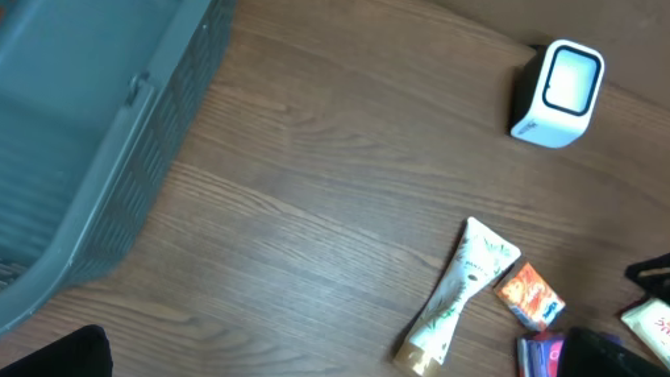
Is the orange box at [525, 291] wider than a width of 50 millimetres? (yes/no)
Yes.
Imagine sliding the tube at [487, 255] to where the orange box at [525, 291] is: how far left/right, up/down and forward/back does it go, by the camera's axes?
Right: 51 millimetres, down: 48 millimetres, forward: 7 millimetres.
